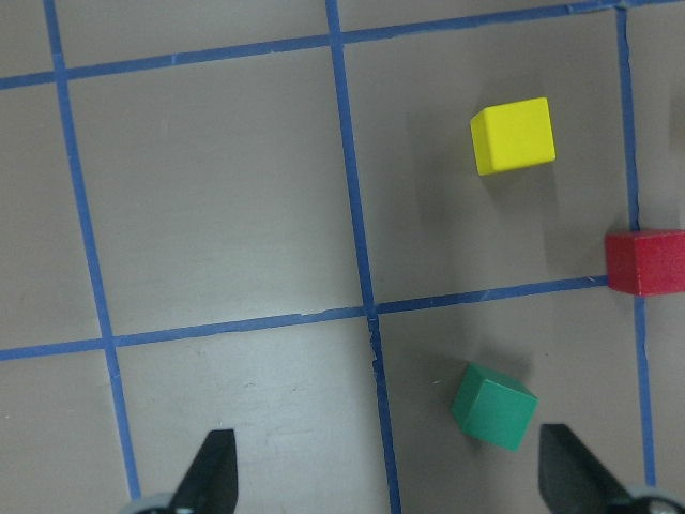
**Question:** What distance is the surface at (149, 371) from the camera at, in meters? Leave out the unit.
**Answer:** 0.454

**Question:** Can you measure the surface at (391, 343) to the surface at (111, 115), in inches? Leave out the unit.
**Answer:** 12.5

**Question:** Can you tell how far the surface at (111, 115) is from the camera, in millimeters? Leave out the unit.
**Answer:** 433

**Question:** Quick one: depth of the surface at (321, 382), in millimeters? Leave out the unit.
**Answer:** 455

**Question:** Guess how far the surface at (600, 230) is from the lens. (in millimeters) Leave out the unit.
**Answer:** 444

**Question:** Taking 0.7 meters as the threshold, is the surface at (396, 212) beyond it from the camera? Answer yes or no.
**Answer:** No

